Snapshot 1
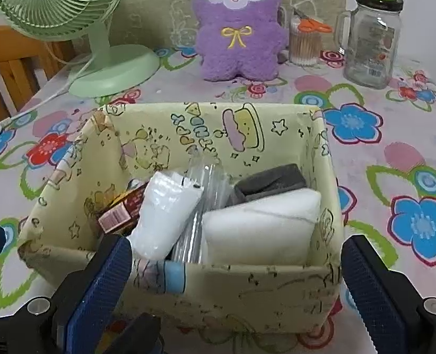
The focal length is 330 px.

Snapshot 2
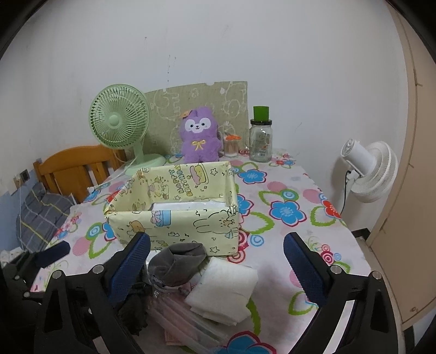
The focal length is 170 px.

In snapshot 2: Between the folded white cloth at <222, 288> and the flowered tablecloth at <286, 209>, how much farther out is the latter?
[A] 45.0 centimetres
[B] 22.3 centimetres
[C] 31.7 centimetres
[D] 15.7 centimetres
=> D
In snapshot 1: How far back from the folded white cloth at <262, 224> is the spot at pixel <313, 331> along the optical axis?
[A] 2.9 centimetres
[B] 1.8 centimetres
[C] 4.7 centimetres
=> C
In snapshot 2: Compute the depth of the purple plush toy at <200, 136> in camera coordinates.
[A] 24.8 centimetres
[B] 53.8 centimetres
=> B
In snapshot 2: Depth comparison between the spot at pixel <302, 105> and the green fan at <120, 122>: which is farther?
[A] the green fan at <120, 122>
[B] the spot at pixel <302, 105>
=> B
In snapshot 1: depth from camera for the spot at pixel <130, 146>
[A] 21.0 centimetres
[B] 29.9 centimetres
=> B
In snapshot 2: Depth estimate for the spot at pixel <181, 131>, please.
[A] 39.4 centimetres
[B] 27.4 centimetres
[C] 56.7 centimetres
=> C
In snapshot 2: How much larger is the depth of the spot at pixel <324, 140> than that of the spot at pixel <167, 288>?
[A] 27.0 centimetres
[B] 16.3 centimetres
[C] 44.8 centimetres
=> C
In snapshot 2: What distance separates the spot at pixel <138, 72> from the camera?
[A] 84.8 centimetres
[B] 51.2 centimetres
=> B
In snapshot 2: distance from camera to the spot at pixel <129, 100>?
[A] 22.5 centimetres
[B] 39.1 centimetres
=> B
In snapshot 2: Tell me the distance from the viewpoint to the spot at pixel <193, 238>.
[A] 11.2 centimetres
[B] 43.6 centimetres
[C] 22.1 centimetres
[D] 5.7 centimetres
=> C
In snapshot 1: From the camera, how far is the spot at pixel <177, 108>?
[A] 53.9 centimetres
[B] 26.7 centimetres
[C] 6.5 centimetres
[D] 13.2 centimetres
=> B
